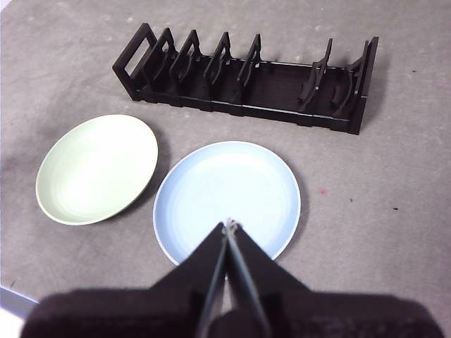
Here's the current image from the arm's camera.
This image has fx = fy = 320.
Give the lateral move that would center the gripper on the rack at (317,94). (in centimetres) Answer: 13.8 cm right
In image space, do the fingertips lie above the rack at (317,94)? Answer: no
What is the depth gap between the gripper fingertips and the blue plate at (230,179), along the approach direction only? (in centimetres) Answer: 31.5 cm
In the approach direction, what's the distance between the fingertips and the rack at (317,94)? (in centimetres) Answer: 39.7 cm
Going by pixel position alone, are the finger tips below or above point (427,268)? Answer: above
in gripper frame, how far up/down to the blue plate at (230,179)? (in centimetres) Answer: 11.4 cm down
